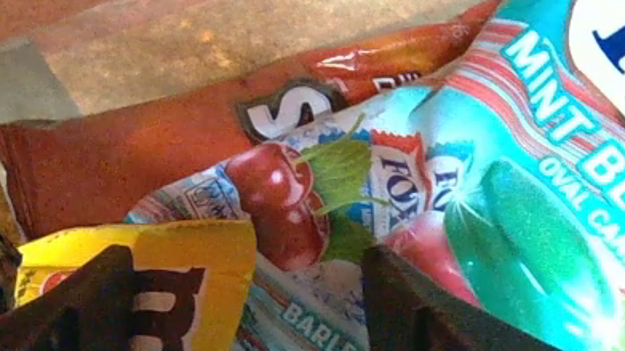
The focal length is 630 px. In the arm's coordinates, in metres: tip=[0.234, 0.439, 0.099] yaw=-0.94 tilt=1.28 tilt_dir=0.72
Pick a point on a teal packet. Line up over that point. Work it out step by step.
Teal packet: at (560, 176)
Going straight down, the gripper lands at: (248, 260)
Offset right in the image ≈ 0.073 m
Offset up in the image ≈ 0.016 m
Image right, in the arm's axes = (cos(yaw), sin(yaw)) = (cos(-0.94), sin(-0.94)) = (0.590, -0.808)
Image up, in the arm's axes = (-sin(yaw), cos(yaw)) = (0.808, 0.590)
Move = offset right × image right + offset up × image up = 0.073 × (0.590, -0.808) + 0.016 × (0.808, 0.590) = (0.056, -0.050) m
New position = tip + move = (0.234, 0.439) + (0.056, -0.050) = (0.290, 0.389) m
Distance to move = √(0.056² + (-0.050)²) = 0.075 m
Lined up before the move (within 0.02 m)? 0.075 ≥ 0.02, so no
